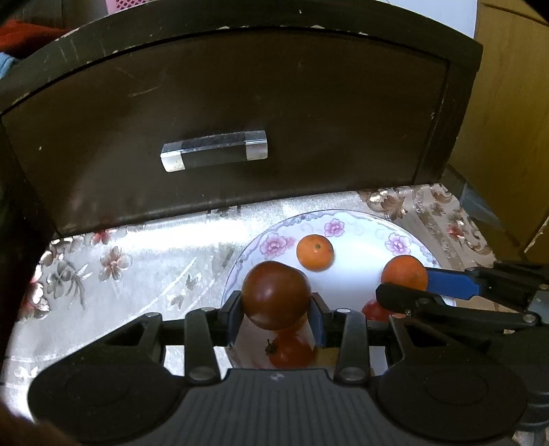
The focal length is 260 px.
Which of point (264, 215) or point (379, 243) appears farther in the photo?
point (264, 215)

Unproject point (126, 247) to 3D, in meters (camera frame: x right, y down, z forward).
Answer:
(-0.159, 0.010, 0.236)

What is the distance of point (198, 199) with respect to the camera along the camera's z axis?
24.8 centimetres

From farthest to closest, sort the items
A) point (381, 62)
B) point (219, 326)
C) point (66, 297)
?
point (66, 297) → point (381, 62) → point (219, 326)

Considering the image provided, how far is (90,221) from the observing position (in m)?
0.24

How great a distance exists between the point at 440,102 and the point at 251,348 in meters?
0.29

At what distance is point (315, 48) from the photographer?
15.5 centimetres

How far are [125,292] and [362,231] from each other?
230mm

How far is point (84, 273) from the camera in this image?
0.22 m

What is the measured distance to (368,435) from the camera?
0.04 metres

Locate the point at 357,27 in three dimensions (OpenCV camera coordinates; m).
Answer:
(0.063, -0.163, 0.140)

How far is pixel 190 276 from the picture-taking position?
0.22 metres

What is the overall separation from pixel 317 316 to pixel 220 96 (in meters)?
0.17

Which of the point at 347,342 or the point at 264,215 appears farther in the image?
the point at 264,215

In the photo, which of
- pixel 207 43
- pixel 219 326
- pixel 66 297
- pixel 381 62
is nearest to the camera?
pixel 219 326

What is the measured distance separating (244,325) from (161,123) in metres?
0.17

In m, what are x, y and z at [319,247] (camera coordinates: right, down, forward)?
(0.035, 0.008, 0.204)

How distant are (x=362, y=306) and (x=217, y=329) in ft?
0.45

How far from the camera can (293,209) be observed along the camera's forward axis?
260 millimetres

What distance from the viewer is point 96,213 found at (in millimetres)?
231

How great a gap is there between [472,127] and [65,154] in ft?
3.05

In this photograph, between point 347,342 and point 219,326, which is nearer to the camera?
point 347,342

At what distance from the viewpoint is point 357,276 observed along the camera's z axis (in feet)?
0.70
